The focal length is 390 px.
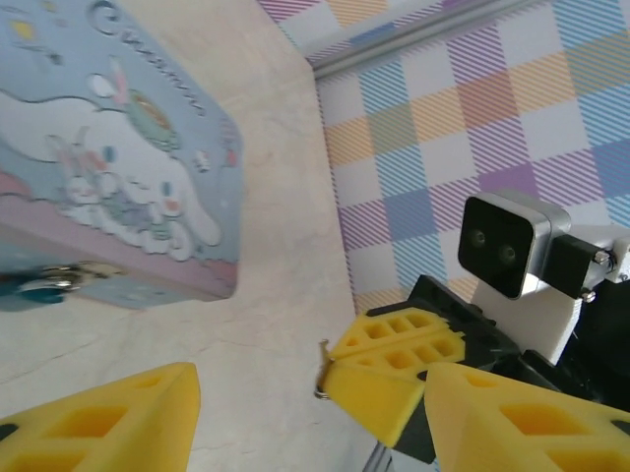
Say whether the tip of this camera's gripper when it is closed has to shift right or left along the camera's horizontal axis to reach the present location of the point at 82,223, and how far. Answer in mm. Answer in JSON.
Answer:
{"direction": "left", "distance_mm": 89}

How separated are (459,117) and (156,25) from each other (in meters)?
0.56

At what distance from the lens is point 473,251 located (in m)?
0.19

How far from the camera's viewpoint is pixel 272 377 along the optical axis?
1.293 feet

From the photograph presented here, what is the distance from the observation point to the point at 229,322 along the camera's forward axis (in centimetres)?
34.9

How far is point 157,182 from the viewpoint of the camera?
192mm

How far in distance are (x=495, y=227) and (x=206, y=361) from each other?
23.8 cm

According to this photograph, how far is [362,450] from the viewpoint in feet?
1.92

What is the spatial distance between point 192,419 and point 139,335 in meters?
0.19

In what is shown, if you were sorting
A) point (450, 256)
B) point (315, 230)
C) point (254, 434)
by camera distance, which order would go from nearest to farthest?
point (254, 434) → point (315, 230) → point (450, 256)

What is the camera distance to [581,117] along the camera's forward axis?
634 mm

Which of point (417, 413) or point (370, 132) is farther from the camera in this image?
point (370, 132)

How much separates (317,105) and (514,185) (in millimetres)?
384

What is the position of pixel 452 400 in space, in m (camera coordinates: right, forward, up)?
(0.029, 0.078, -0.033)

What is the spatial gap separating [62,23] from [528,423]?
207mm

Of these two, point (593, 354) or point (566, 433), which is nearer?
point (566, 433)

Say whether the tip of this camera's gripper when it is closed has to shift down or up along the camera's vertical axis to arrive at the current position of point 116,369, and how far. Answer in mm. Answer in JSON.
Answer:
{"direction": "down", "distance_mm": 46}

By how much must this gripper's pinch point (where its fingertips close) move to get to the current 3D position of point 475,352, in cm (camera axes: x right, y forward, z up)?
(7.3, 7.7, -1.6)

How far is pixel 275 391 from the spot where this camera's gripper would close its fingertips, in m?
0.33

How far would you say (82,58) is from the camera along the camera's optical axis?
0.16 metres

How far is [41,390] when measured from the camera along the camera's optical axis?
0.634ft

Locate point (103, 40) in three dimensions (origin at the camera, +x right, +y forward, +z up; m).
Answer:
(-0.094, 0.176, 0.090)

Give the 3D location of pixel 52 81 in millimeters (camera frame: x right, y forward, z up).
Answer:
(-100, 149, 61)

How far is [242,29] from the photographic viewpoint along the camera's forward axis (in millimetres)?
497

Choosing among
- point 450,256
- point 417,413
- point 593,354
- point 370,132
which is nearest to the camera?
point 417,413

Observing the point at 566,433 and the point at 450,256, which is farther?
the point at 450,256

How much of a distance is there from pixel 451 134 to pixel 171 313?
616mm
